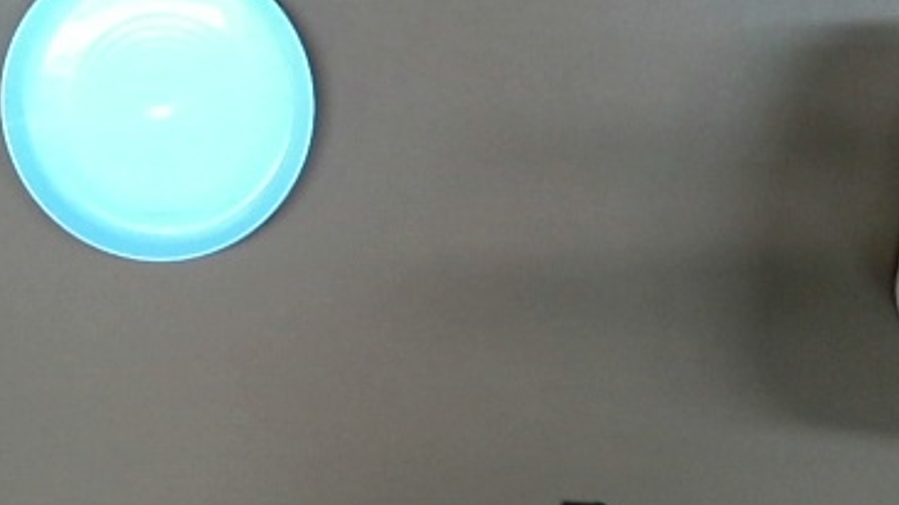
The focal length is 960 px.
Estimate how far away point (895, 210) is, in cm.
58.5
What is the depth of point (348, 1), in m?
0.57
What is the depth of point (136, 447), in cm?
61.1
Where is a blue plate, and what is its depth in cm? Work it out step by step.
Pixel: (156, 87)
Opposite edges: (1, 103), (314, 103)
Span in pixels = 314 - 1 = 313 px
True span ≈ 18.7 cm
Depth = focal length · true span / span in pixels = 960 · 18.7 / 313 = 57.4 cm
